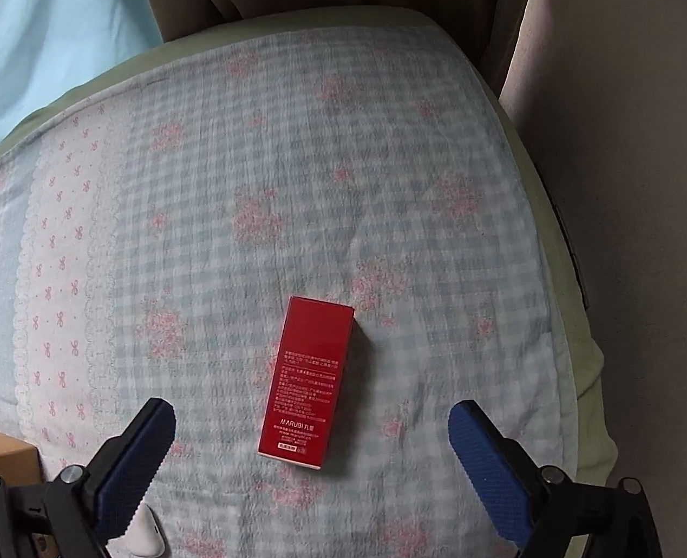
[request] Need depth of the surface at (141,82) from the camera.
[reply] 0.321 m
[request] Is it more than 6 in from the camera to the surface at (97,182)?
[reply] yes
